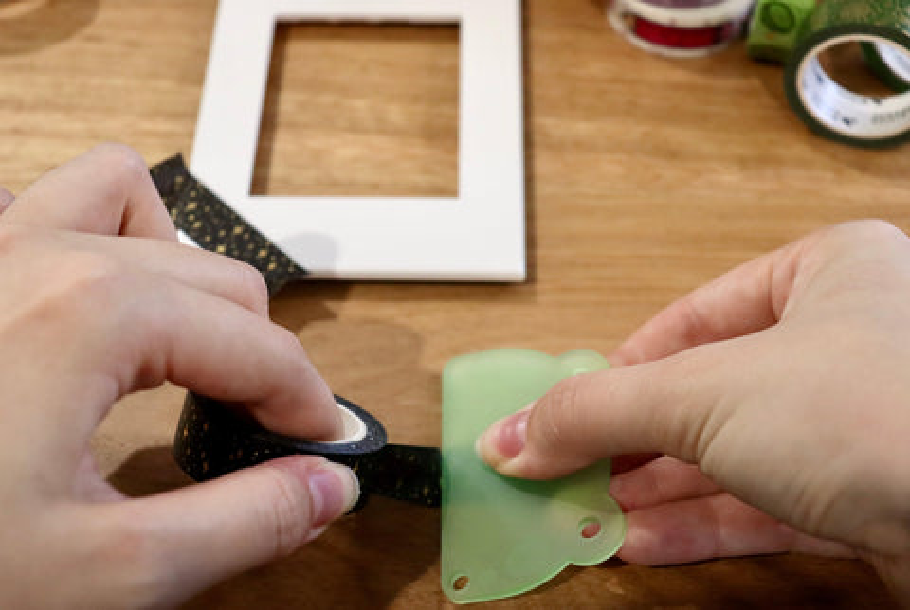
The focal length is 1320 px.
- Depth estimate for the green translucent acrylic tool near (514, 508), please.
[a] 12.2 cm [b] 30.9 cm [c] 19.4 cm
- b
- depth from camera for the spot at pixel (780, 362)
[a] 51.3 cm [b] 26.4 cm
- b
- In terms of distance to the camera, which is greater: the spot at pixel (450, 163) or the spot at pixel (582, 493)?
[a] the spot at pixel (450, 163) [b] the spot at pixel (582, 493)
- a
